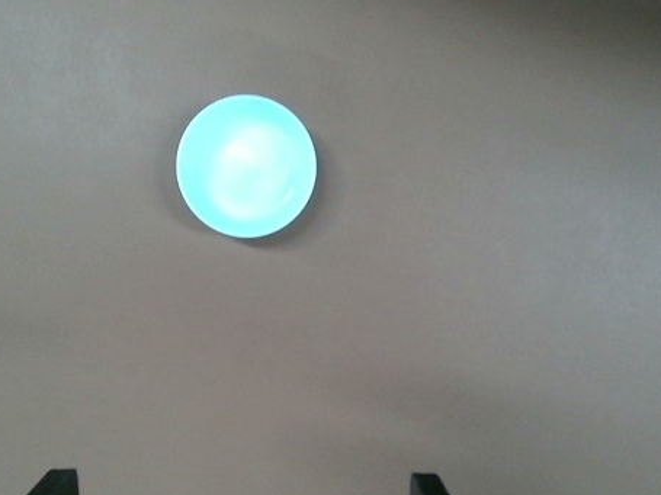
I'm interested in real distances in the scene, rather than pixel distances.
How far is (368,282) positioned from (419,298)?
0.051 metres

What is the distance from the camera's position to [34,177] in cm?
51.3

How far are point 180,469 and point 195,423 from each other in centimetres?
5.1

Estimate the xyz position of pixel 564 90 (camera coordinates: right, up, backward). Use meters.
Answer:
(0.216, 0.145, -0.546)

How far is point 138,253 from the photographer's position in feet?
1.718

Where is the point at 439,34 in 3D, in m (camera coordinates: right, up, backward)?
(0.099, 0.195, -0.535)

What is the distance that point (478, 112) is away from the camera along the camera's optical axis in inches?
21.31

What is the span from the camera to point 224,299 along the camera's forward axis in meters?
0.532

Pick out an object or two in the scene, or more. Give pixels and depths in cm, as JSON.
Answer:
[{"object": "blue bowl", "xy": [249, 166], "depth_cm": 52.0}]

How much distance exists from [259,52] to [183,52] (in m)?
0.070

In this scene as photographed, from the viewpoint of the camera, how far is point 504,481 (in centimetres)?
56.2

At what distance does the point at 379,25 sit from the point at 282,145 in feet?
0.466

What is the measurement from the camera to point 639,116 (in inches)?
21.75

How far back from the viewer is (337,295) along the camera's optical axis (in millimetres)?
540

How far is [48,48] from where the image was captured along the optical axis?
1.667ft

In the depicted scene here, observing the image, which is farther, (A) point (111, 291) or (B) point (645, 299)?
(B) point (645, 299)

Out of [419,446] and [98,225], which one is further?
[419,446]
